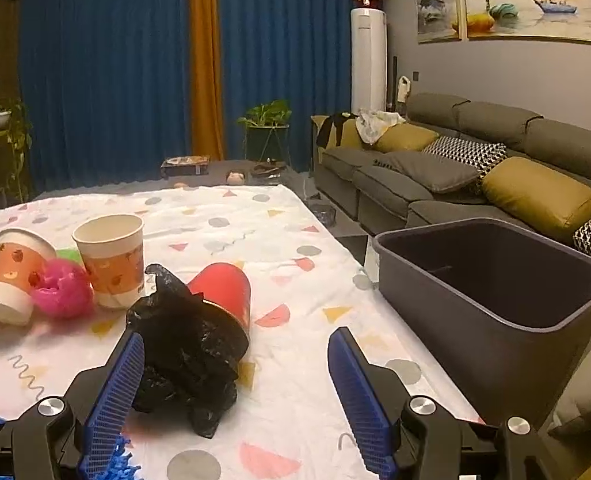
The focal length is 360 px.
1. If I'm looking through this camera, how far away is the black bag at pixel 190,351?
Approx. 20.7 centimeters.
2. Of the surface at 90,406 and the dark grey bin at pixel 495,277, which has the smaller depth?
The surface at 90,406.
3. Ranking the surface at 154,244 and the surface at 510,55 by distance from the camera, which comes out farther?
The surface at 510,55.
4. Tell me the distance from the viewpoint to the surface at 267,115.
Approx. 151.4 centimeters.
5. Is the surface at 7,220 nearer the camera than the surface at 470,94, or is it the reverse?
The surface at 7,220.
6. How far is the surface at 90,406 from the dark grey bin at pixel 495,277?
Approx. 50.9 centimeters.
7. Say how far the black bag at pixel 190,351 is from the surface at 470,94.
Approx. 281.7 centimeters.
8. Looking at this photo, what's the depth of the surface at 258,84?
Approx. 317.7 centimeters.
